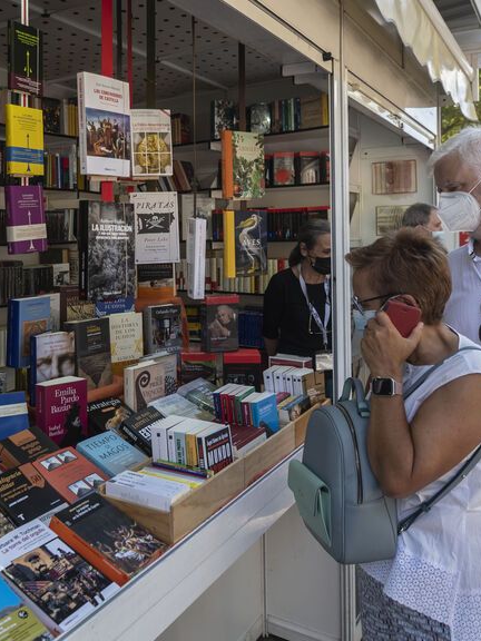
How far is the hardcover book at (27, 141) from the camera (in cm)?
168.8
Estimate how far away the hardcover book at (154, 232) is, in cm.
226.4
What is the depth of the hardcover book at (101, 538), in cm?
145.8
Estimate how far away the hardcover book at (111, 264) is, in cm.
210.5
